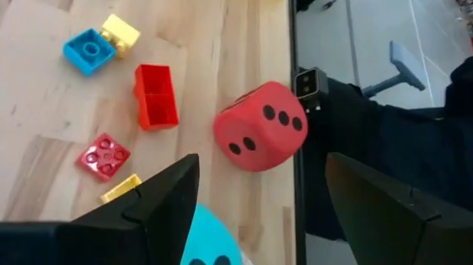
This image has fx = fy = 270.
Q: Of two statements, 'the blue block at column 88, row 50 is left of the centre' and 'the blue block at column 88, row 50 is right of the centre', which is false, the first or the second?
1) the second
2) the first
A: 1
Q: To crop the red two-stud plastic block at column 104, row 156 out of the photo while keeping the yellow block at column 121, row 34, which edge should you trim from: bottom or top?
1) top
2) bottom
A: 2
